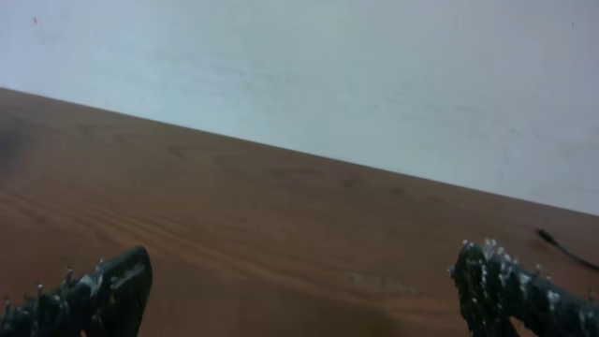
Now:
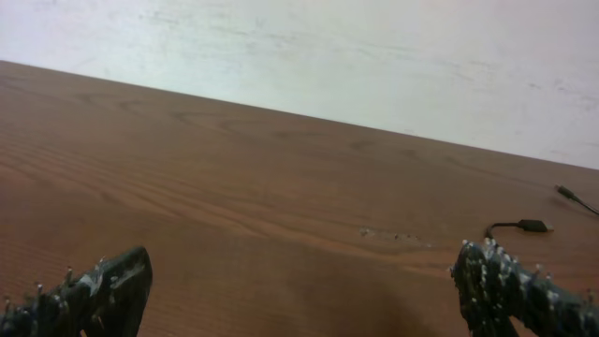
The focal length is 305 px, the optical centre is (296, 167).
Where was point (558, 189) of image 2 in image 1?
[538, 232]
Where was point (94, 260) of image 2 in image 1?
hidden
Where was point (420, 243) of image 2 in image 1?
[406, 288]
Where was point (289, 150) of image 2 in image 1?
[282, 187]
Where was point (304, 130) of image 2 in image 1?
[297, 167]
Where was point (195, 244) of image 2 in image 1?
[186, 288]
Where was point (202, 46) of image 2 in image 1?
[201, 82]
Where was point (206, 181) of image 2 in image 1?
[199, 219]
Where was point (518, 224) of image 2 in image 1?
hidden
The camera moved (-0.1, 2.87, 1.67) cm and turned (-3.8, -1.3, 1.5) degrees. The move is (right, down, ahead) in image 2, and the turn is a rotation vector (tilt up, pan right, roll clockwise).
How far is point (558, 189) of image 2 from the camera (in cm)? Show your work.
Same point in image 1: (538, 232)
Lens distortion: small
Without the rotation = (538, 232) rotated by (3.8, 1.3, -1.5) degrees = (548, 206)
Parallax in y = 206 - 189 = 17 px
Pixels from centre = 206 - 167 = 39 px
Depth = (focal length * move down - pixels from centre * move ahead) / parallax = (305 * 2.87 - 39 * 1.67) / 17 = (875.35 - 65.13) / 17 = 810.22 / 17 = 47.7 cm
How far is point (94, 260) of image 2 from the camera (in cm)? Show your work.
Same point in image 1: hidden, so can't triangulate
Estimated depth: about 28.1 cm
